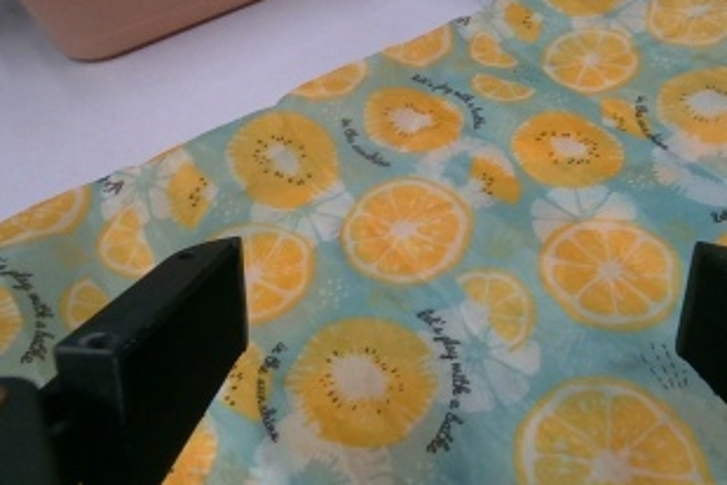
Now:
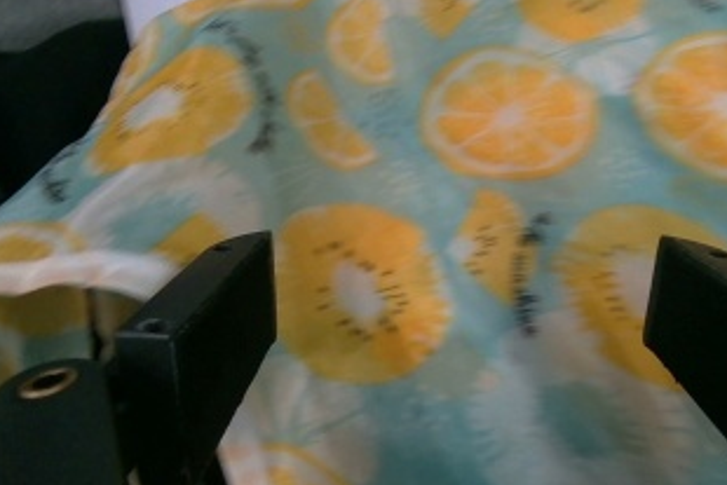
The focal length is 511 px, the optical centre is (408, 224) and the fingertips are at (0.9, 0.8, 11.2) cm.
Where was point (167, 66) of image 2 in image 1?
out of view
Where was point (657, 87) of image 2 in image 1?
[355, 228]
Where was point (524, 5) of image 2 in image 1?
[251, 191]
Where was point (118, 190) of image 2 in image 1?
out of view
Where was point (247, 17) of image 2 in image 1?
[18, 251]
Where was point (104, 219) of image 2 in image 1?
out of view
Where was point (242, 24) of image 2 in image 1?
[14, 258]
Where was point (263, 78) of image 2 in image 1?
[36, 297]
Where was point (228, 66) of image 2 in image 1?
[0, 296]
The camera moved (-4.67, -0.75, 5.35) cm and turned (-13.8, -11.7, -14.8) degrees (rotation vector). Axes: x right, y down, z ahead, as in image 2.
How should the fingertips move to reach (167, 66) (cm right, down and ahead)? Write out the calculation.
Match in image 1: out of view, so can't triangulate
Depth by eye ≈ 14.8 cm
Right of the camera = (x - centre x) · depth / focal length = (167 - 408) · 14.8 / 511 = -7.0 cm
Down from the camera = (y - centre y) · depth / focal length = (66 - 224) · 14.8 / 511 = -4.6 cm
From the fingertips = (right, down, depth) - fingertips = (-7.0, -4.6, 14.8) - (0.9, 0.8, 11.2) = (-7.9, -5.4, 3.6) cm
Between the fingers? no
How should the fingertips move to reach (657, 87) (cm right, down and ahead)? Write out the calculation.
Match in image 1: (355, 228)
Lens distortion: small
With the camera's turn undone = (355, 228) rotated by (13.8, 11.7, 14.8) degrees = (476, 103)
Shift in x = 476 - 657 = -181 px
Pixels from centre = 476 - 408 = 68 px
Depth = (focal length · move right - pixels from centre · move ahead) / shift = (511 · (-4.67) - 68 · 5.35) / (-181) = (-2386.37 - 363.8) / (-181) = -2750.17 / (-181) = 15.2 cm
Right of the camera = (x - centre x) · depth / focal length = (657 - 408) · 15.2 / 511 = 7.4 cm
Down from the camera = (y - centre y) · depth / focal length = (87 - 224) · 15.2 / 511 = -4.1 cm
From the fingertips = (right, down, depth) - fingertips = (7.4, -4.1, 15.2) - (0.9, 0.8, 11.2) = (6.5, -4.9, 4.0) cm
Between the fingers? no
